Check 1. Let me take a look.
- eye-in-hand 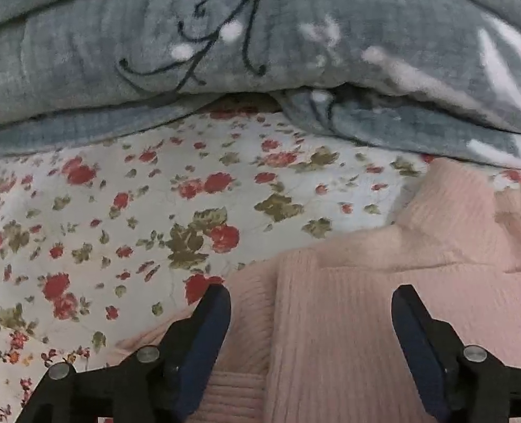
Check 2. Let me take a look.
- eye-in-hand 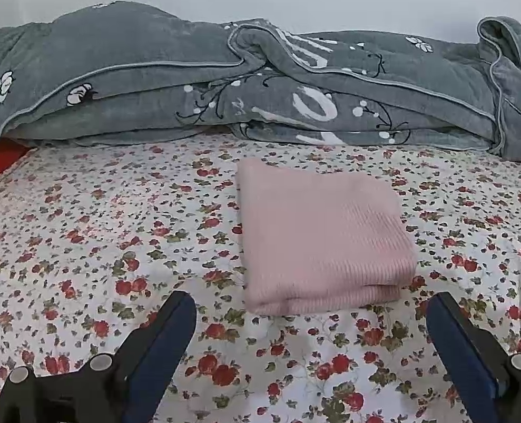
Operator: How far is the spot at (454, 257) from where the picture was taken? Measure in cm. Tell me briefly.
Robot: 37.2cm, roughly.
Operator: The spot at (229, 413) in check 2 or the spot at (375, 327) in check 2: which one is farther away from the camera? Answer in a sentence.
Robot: I'd go with the spot at (375, 327) in check 2.
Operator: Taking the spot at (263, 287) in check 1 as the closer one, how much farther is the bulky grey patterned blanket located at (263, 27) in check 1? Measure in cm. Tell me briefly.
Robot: Approximately 4.2cm.
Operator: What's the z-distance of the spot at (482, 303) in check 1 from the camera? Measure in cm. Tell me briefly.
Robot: Somewhere near 11.9cm.
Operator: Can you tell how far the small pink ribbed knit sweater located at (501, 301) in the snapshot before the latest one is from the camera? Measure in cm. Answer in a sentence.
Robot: It's about 11.9cm away.
